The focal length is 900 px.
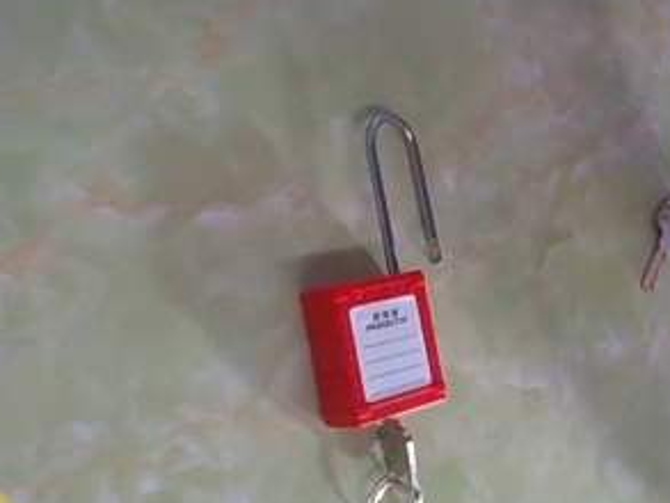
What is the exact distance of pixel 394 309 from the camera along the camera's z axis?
0.297m

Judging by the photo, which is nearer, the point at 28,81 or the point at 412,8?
the point at 28,81

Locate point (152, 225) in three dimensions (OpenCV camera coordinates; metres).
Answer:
(-0.054, -0.008, 0.278)

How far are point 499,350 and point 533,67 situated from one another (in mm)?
123

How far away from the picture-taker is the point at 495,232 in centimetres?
35.3

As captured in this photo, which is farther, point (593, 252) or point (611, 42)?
point (611, 42)

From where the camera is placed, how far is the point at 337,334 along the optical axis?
288 millimetres

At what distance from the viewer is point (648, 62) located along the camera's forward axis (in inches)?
16.64

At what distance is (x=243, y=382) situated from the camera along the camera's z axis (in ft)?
0.942

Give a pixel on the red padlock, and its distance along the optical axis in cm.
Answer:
(376, 350), 29.1 cm

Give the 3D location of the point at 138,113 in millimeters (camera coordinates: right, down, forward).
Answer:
(-59, -42, 279)

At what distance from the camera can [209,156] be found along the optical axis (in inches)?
11.41

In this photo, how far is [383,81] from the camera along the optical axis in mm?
331

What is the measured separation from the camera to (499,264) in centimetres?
35.2

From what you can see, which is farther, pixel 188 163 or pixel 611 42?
pixel 611 42

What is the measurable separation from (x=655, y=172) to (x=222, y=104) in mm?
223

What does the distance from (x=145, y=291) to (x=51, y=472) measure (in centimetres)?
5.5

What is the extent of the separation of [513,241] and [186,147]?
0.462 ft
